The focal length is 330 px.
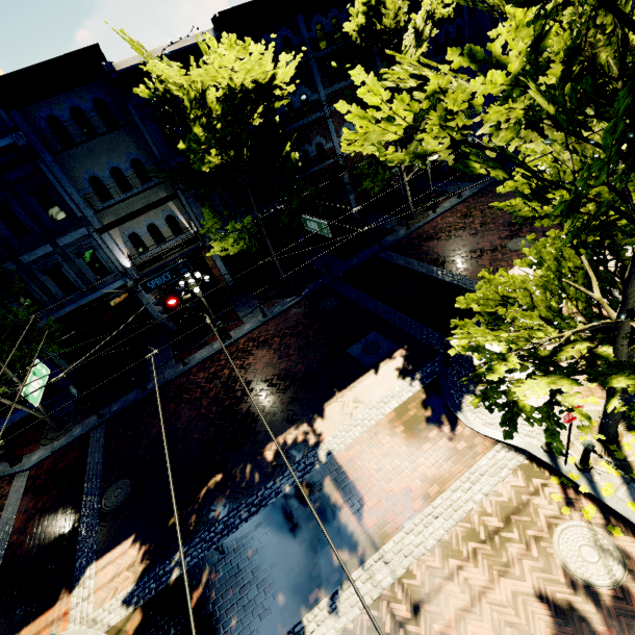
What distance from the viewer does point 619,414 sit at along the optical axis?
22.1ft

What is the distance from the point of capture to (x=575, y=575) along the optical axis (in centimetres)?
600

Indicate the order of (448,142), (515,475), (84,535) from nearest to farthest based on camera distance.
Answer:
1. (448,142)
2. (515,475)
3. (84,535)

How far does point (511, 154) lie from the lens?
12.0 ft

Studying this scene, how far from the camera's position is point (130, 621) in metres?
7.79

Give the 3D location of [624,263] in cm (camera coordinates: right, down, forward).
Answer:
(550, -97, 604)

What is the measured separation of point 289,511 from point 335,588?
6.61 ft

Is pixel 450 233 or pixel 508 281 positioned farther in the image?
pixel 450 233

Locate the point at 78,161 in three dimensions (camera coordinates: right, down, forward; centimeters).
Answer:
(-1043, -681, 1428)

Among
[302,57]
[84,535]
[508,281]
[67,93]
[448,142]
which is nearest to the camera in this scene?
[448,142]

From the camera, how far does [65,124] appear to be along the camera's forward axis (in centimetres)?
1361

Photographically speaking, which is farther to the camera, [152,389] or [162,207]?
[162,207]

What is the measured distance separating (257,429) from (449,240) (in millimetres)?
12467

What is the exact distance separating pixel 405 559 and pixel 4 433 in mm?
19229

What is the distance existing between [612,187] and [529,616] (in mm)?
6984

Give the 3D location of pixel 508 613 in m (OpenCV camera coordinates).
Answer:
(3.31, 5.13, 5.91)

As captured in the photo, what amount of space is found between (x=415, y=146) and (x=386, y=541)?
17.3 meters

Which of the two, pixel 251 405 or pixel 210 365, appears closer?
pixel 251 405

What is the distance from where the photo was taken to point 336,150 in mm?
19383

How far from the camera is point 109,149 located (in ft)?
48.0

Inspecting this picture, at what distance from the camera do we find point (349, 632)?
641cm

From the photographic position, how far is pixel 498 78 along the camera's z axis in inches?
129

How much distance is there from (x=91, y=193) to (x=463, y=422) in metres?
17.5
